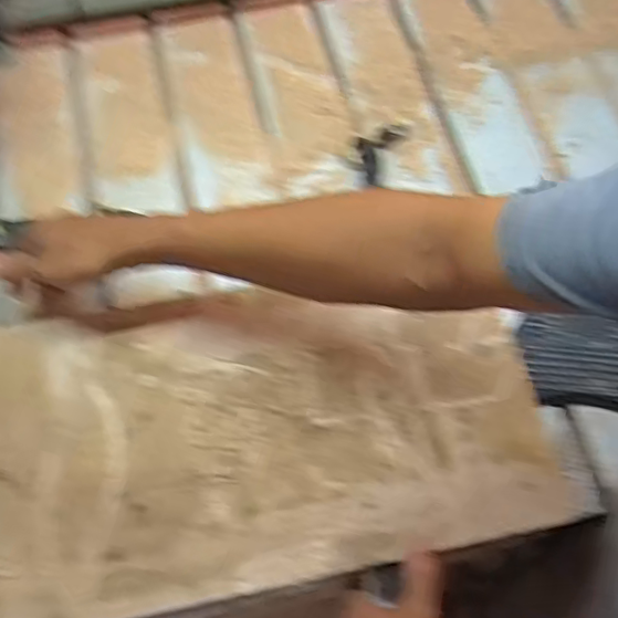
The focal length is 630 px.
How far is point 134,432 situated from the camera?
0.537 metres

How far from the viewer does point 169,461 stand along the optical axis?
0.528 m

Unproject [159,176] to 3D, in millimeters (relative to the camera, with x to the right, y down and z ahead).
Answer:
(-166, -148, 695)

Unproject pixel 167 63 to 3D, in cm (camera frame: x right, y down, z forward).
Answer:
(-17.3, -29.9, 76.1)

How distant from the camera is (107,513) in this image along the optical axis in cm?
50.4

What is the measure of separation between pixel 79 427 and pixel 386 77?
53.0 centimetres

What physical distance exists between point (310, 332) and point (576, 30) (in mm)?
552

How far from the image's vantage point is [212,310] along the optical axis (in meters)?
0.581

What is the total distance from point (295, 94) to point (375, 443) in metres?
0.425

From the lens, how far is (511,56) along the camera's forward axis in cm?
77.7

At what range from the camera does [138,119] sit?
0.727 metres

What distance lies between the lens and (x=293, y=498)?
1.714ft

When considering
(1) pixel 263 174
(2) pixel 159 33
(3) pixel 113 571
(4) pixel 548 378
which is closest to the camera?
(3) pixel 113 571

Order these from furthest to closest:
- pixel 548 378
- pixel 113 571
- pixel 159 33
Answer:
pixel 159 33, pixel 548 378, pixel 113 571

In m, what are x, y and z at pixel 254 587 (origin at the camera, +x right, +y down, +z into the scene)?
(-0.043, 0.221, 0.499)

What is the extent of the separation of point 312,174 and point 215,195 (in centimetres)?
11.1

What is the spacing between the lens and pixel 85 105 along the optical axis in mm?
736

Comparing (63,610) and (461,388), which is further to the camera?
(461,388)

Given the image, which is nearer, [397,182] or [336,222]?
[336,222]

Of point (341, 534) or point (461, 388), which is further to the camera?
point (461, 388)

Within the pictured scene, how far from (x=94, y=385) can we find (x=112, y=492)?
0.095m

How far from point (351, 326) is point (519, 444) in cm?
17.8

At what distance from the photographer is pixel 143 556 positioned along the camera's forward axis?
0.493 meters
